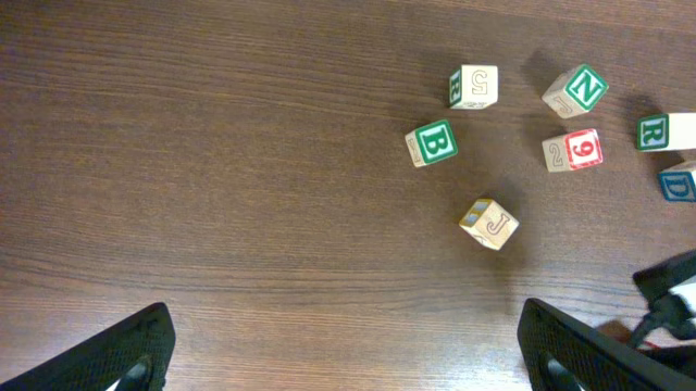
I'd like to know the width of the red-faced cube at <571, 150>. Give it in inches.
Roughly 1 inch.
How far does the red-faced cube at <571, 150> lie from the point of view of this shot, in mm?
Roughly 294 millimetres.
